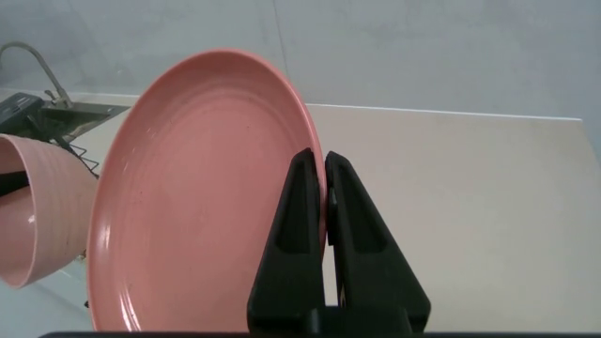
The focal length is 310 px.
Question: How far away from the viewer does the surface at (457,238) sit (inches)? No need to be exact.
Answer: 16 inches.

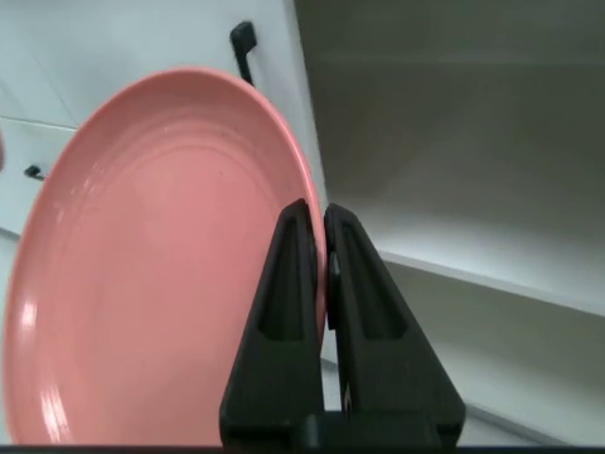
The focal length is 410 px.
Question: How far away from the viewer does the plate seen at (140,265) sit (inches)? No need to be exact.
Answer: 7 inches.

